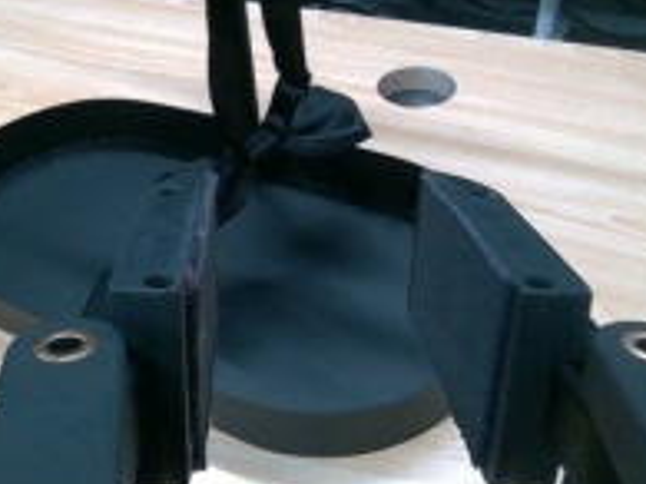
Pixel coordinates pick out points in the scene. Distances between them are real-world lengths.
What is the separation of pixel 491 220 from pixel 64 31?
1.776ft

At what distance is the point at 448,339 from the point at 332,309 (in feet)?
0.765

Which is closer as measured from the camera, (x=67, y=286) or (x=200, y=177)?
(x=200, y=177)

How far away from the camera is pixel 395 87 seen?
0.464m

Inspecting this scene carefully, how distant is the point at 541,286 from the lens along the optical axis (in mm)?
78

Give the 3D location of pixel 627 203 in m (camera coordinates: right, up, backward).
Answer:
(0.150, 0.020, -0.372)

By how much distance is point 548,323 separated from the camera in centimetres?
7.6

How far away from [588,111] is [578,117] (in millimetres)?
10

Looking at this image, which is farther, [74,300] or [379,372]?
[74,300]

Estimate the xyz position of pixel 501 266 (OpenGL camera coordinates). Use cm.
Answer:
(1.9, -0.3, -7.9)

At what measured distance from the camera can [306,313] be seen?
32.5 cm

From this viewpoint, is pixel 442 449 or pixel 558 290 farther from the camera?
pixel 442 449

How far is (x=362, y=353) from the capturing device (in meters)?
0.308

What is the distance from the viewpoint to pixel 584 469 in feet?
0.245

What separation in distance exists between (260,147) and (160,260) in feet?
0.770

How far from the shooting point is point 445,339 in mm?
95

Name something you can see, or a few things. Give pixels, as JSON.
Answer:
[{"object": "dark strap", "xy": [286, 58]}]

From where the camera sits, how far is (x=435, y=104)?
446 mm
